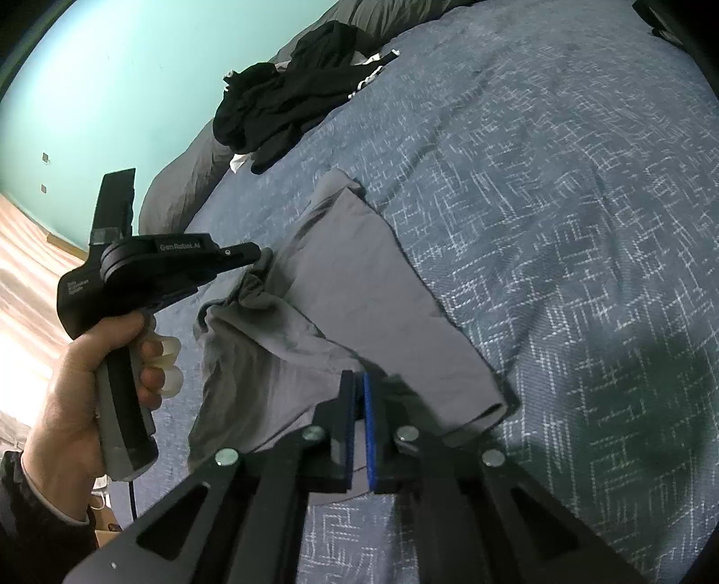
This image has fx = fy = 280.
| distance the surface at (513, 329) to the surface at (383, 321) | 6.5 cm |
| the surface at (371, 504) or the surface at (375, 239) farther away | the surface at (375, 239) |
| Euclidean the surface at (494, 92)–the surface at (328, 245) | 19.9 cm |
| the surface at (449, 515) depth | 4.6 cm |
